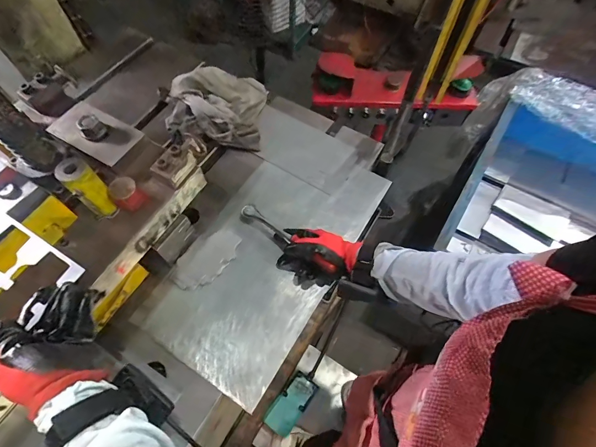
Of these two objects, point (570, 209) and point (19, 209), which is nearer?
point (19, 209)

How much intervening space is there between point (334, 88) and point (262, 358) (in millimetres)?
942

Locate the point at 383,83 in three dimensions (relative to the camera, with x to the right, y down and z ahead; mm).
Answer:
(307, -504, 1227)

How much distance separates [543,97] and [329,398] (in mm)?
1385

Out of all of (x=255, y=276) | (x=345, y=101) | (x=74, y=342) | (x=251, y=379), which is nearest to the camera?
(x=74, y=342)

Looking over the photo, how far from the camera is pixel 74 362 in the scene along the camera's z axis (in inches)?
13.22

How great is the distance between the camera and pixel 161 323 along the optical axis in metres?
0.581

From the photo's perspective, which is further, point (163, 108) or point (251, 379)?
point (163, 108)

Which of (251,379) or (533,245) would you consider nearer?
(251,379)

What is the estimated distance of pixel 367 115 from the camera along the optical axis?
1255 millimetres

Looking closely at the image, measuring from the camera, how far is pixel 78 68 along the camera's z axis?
91.5 centimetres

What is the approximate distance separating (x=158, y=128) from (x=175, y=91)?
137 mm

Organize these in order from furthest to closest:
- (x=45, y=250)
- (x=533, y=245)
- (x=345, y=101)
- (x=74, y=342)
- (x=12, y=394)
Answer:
(x=533, y=245)
(x=345, y=101)
(x=45, y=250)
(x=74, y=342)
(x=12, y=394)

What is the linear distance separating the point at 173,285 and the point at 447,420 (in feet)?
1.613

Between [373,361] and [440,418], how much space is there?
1189 mm

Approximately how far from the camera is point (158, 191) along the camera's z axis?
55.2 cm

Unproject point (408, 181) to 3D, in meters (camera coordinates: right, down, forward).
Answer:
(0.584, -0.223, 1.800)

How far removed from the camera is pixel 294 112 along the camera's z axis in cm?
79.9

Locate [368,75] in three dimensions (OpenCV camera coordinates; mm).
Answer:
(248, -519, 1193)

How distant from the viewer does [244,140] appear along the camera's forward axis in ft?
2.405

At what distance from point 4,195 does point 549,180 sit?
72.76 inches

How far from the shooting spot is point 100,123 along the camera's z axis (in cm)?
57.4

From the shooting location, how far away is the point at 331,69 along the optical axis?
1116 millimetres
